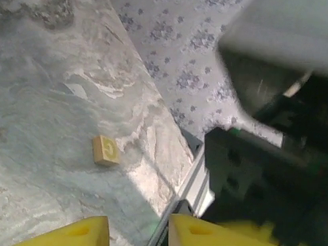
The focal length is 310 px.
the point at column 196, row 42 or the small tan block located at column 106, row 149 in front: small tan block located at column 106, row 149
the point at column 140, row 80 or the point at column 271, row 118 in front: point at column 271, row 118
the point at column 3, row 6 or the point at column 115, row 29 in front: point at column 3, row 6
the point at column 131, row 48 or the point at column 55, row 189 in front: point at column 55, row 189
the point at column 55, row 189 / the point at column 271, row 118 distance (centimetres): 22
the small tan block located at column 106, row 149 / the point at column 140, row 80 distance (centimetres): 22
